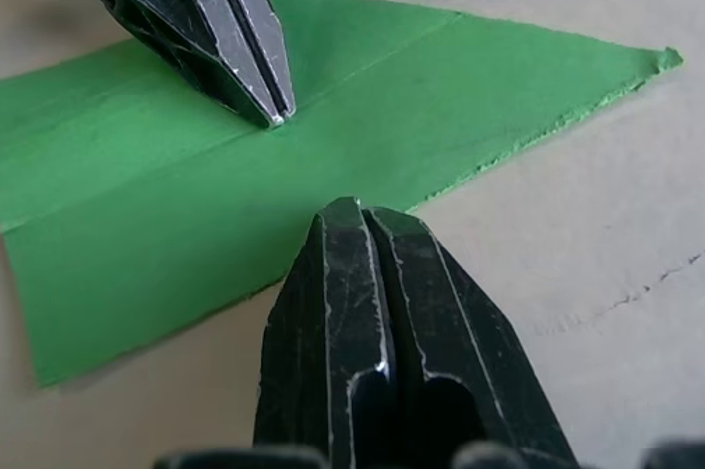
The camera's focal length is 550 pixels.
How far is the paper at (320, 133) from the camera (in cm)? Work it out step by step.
Actual size ≈ 13.5 cm
Edges: (5, 238), (598, 41)
Apparent size = √((598 − 5)² + (238 − 41)²) = 625 px
Distance = focal length × actual size ÷ apparent size = 550 × 13.5 ÷ 625 = 11.9 cm
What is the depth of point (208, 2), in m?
0.108
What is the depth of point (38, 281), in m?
0.101
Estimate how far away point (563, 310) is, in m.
0.097
